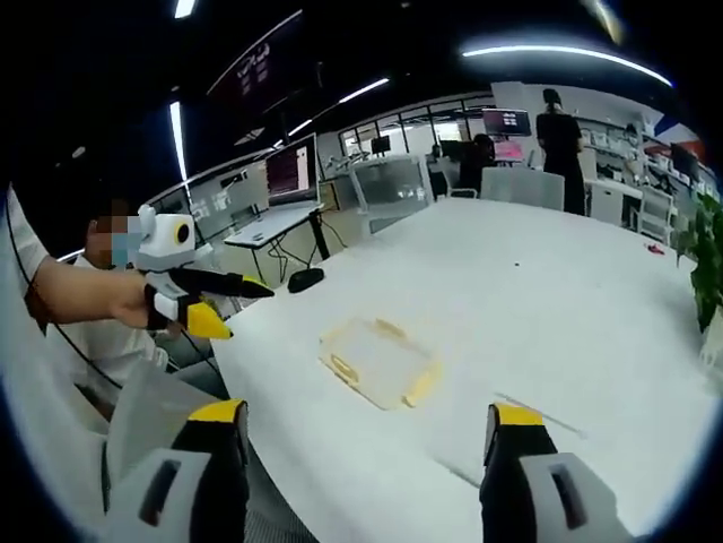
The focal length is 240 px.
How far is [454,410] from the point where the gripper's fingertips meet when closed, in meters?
0.168

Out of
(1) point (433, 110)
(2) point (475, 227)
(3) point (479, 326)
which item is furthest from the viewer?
(1) point (433, 110)

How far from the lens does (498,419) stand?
0.075 m

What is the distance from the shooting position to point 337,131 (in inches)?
181.96

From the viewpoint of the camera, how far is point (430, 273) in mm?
504

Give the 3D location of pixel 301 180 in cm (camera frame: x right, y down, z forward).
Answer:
(-20.7, -36.1, 72.6)

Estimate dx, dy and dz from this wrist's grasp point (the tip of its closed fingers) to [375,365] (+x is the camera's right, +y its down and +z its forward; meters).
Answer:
(0.007, 0.056, 0.198)

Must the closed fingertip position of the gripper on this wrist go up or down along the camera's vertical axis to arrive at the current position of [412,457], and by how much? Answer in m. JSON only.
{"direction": "down", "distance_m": 0.124}

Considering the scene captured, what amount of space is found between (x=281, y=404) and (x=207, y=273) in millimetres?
209

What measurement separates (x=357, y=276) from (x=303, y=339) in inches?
8.64

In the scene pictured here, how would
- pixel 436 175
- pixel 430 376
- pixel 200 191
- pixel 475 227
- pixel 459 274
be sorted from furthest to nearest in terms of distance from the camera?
pixel 200 191 > pixel 436 175 > pixel 475 227 > pixel 459 274 > pixel 430 376

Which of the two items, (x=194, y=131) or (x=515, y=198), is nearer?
(x=515, y=198)

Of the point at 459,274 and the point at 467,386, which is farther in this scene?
the point at 459,274

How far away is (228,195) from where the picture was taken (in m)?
4.397

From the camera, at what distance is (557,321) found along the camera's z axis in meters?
0.283

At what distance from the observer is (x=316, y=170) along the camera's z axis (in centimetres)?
66.9

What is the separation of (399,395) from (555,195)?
105.9cm

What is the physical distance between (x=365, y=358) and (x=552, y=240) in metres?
0.586

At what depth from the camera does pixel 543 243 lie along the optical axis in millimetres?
486

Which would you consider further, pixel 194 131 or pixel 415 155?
pixel 194 131

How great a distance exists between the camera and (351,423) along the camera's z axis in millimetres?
255

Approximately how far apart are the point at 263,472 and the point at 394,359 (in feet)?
0.804

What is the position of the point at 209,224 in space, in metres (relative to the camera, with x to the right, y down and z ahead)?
(-3.421, -1.411, 4.395)

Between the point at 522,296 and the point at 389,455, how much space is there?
13.41 inches

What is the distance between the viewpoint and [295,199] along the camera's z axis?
766mm

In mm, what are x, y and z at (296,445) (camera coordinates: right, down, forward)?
(-82, 194, 240)

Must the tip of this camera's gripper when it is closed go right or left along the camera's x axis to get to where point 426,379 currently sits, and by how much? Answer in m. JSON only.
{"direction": "right", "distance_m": 0.071}
